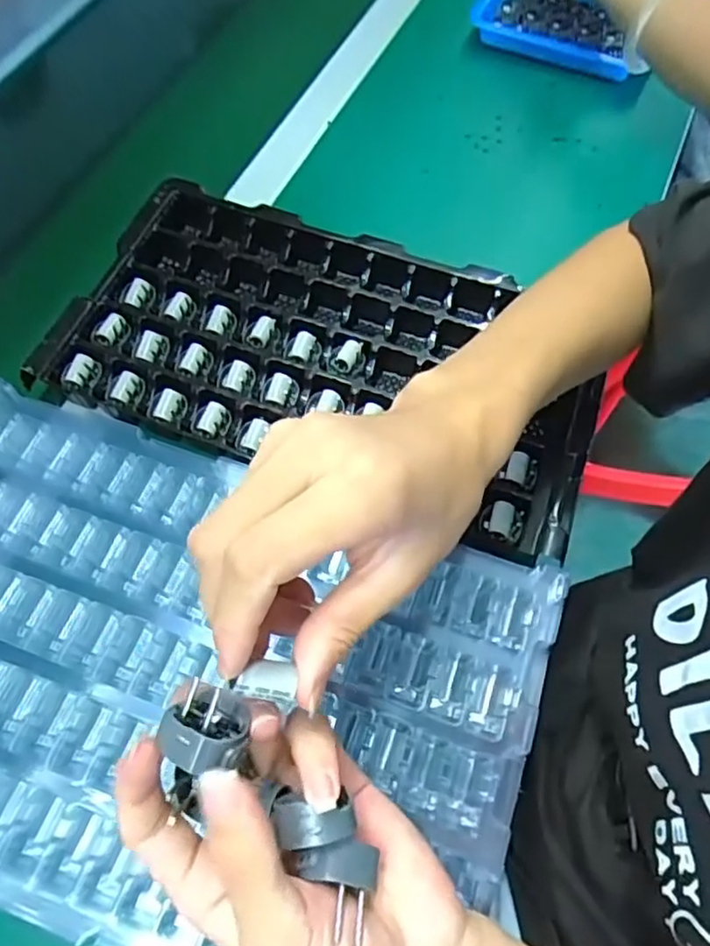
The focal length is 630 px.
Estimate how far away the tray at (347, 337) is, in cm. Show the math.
Endpoints: (71, 301), (581, 484)
True size ~ 38.3 cm
Size in the image = sqrt((581 - 71)**2 + (484 - 301)**2) = 542 px
Distance = focal length * true size / size in the image = 630 * 38.3 / 542 = 44.5 cm
